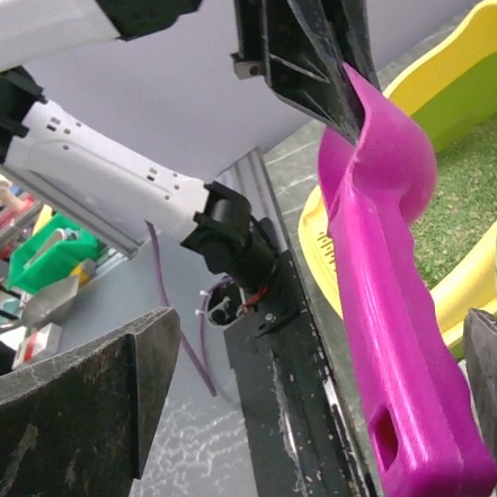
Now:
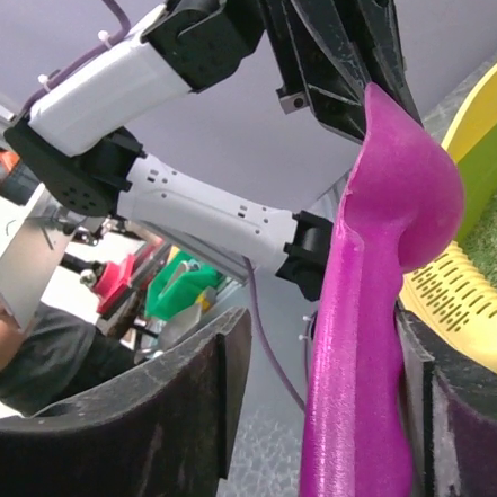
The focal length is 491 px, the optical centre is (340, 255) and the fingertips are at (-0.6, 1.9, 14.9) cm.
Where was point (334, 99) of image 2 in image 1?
[297, 73]
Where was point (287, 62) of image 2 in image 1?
[249, 28]
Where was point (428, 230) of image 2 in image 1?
[415, 201]
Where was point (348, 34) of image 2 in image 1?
[326, 13]
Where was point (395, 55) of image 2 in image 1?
[366, 42]
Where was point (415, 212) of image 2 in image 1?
[409, 183]
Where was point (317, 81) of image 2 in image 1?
[280, 53]
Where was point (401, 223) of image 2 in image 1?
[399, 192]
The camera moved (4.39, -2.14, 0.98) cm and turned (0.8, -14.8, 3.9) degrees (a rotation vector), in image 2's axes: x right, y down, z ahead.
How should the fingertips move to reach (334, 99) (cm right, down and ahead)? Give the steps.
Match in image 1: (297, 73)
Lens distortion: small
Corrected for the turn = (297, 73) rotated by (-0.8, 14.8, -3.9) degrees = (412, 78)
Parallax in x = 412 - 334 = 78 px
Pixels from centre = 412 - 340 = 72 px
Depth = (focal length * move right - pixels from centre * move ahead) / parallax = (491 * 4.39 - 72 * 0.98) / 78 = (2155.49 - 70.56) / 78 = 2084.93 / 78 = 26.7 cm
Right of the camera = (x - centre x) * depth / focal length = (334 - 340) * 26.7 / 491 = -0.3 cm
Down from the camera = (y - centre y) * depth / focal length = (99 - 255) * 26.7 / 491 = -8.5 cm
Offset = (right, down, depth) - fingertips = (-0.3, -8.5, 26.7) - (-0.6, 1.9, 14.9) = (0.3, -10.4, 11.8) cm
Is that point where the fingertips would close? no
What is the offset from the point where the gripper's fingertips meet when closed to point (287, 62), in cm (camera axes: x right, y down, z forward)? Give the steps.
Match in image 1: (249, 28)
Lens distortion: small
Corrected for the turn = (249, 28) rotated by (-0.8, 14.8, -3.9) degrees = (362, 42)
Parallax in x = 362 - 287 = 75 px
Pixels from centre = 362 - 340 = 22 px
Depth = (focal length * move right - pixels from centre * move ahead) / parallax = (491 * 4.39 - 22 * 0.98) / 75 = (2155.49 - 21.56) / 75 = 2133.93 / 75 = 28.5 cm
Right of the camera = (x - centre x) * depth / focal length = (287 - 340) * 28.5 / 491 = -3.1 cm
Down from the camera = (y - centre y) * depth / focal length = (62 - 255) * 28.5 / 491 = -11.2 cm
Offset = (right, down, depth) - fingertips = (-3.1, -11.2, 28.5) - (-0.6, 1.9, 14.9) = (-2.5, -13.1, 13.6) cm
Is that point where the fingertips would close? no
